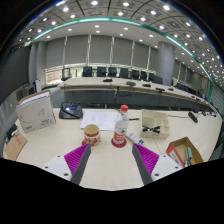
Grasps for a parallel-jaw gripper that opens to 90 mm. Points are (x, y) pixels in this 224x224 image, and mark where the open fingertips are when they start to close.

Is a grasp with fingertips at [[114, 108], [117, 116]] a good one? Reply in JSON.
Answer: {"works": false, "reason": "misses"}

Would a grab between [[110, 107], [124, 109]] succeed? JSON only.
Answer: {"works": false, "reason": "slips"}

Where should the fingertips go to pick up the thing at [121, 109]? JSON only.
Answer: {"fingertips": [[116, 112], [130, 114]]}

